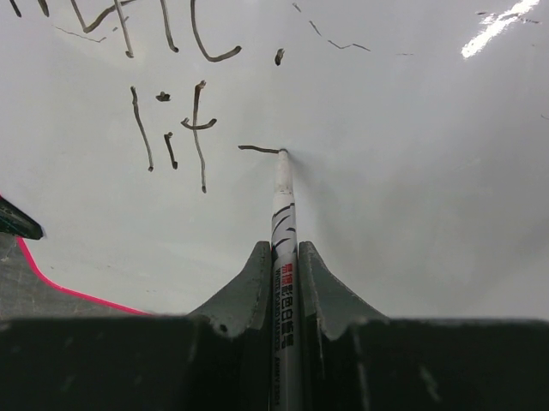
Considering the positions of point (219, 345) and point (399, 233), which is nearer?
point (219, 345)

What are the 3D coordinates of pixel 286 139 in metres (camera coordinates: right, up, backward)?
(0.006, 0.030, -0.172)

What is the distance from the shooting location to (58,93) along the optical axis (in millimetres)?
192

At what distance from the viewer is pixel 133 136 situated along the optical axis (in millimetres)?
196

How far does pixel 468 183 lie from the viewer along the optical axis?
0.159 metres

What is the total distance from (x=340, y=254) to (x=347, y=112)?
8.6cm

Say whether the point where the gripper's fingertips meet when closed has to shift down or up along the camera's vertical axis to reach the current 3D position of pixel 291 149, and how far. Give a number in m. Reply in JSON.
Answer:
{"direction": "up", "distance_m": 0.044}

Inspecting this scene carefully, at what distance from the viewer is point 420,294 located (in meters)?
0.211

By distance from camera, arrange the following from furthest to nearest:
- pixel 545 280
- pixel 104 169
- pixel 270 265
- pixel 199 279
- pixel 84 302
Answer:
pixel 84 302 > pixel 199 279 > pixel 104 169 > pixel 545 280 > pixel 270 265

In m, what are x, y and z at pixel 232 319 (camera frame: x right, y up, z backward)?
(-0.008, -0.023, -0.073)

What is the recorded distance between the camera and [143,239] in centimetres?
25.0

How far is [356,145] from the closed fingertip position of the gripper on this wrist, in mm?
56

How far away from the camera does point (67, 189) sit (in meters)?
0.239

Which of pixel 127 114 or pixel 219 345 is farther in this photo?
pixel 127 114

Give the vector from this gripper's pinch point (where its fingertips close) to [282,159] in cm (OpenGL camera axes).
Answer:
(-0.2, 3.9, -2.2)

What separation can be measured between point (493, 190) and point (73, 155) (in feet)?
0.727

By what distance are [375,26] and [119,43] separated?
0.110 meters

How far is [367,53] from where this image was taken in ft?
0.456

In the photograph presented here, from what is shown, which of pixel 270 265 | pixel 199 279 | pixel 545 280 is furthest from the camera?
pixel 199 279

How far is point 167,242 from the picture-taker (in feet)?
0.808

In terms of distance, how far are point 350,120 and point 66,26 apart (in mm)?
133

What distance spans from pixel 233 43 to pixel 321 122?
0.159 ft

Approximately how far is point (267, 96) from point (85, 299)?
0.281m

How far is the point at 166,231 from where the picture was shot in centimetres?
23.9

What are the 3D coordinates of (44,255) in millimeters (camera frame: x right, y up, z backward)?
(-181, -39, -298)

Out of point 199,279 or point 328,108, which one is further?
point 199,279

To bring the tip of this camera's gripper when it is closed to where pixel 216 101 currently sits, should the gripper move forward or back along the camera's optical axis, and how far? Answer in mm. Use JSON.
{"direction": "forward", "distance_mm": 21}
